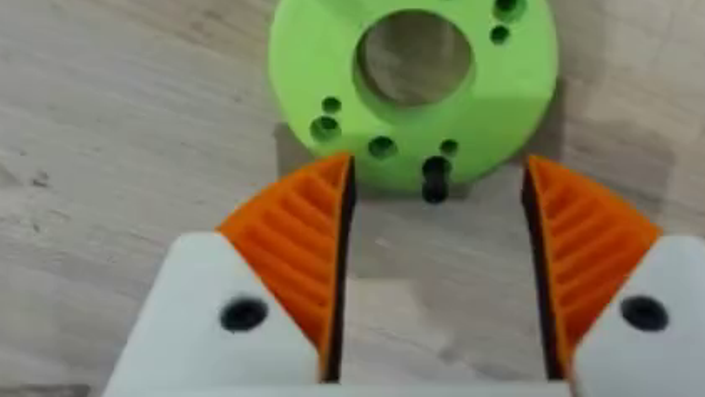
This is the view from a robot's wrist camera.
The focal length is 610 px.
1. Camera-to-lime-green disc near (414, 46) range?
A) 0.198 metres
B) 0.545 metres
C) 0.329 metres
A) 0.198 metres
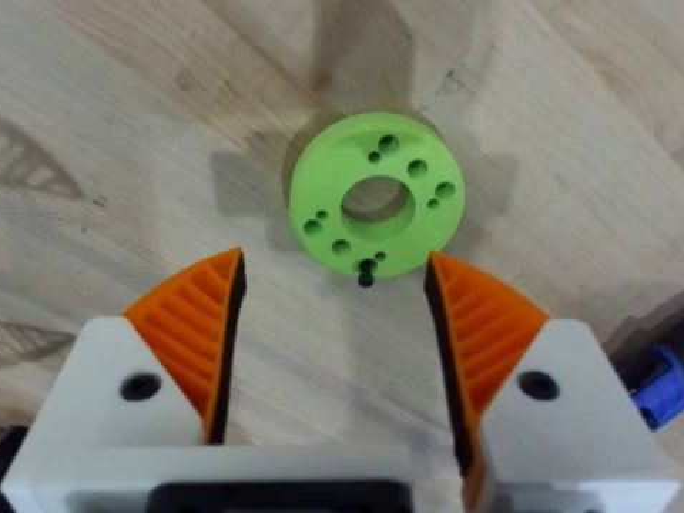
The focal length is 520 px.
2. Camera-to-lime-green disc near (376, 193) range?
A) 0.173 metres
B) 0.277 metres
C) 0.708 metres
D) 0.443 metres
B) 0.277 metres
